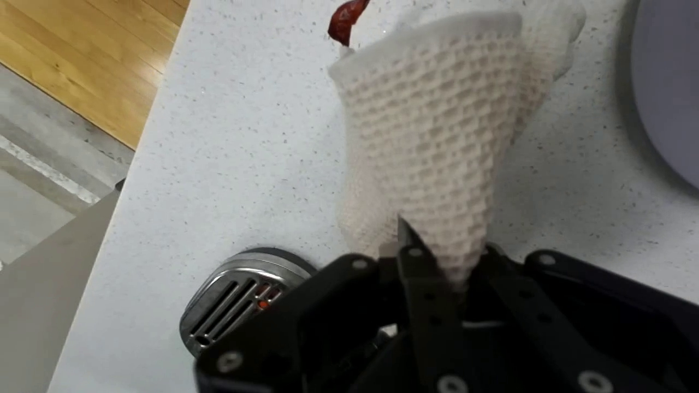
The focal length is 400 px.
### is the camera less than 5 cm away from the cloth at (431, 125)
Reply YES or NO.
NO.

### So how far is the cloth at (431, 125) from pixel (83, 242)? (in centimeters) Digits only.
140.2

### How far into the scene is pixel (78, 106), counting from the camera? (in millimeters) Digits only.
1439

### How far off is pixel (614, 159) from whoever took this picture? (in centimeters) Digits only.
28.0

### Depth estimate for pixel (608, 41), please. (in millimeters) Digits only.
245

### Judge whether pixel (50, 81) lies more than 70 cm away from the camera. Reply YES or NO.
YES.

